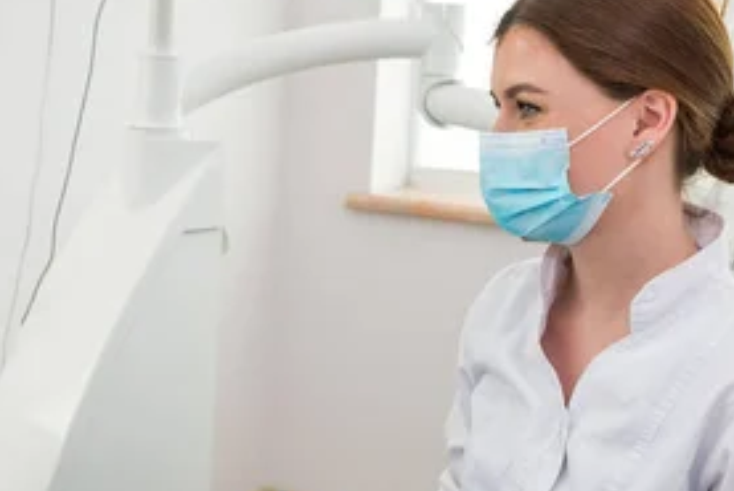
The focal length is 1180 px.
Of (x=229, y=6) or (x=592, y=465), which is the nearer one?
(x=592, y=465)

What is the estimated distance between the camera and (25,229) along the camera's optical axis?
216 centimetres

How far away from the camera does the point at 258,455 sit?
2963mm

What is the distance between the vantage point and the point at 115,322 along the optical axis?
1.65 m

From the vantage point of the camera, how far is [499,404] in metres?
1.18

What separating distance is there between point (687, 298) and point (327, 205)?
69.5 inches

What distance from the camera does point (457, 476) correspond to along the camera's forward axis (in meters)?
1.25

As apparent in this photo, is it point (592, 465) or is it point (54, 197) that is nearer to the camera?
point (592, 465)

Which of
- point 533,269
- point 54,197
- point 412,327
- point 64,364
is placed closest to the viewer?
point 533,269

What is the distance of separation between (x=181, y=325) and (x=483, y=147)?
0.78 metres

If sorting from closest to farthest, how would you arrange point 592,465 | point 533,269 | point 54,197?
point 592,465 < point 533,269 < point 54,197

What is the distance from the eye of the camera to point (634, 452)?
103cm

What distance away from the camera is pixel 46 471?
162 cm

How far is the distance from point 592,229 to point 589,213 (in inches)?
1.4

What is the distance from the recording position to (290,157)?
9.25 feet

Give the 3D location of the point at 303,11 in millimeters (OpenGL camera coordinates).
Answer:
(-151, 542, -2759)

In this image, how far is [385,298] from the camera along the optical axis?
2743mm

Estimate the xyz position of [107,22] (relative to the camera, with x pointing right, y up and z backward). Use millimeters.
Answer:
(-505, 434, -2261)

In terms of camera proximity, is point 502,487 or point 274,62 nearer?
point 502,487

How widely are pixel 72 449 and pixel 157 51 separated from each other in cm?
59

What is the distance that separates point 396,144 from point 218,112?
1.64 ft

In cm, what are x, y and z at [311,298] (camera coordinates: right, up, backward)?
(-14, -13, -285)

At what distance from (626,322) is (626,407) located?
0.10 meters
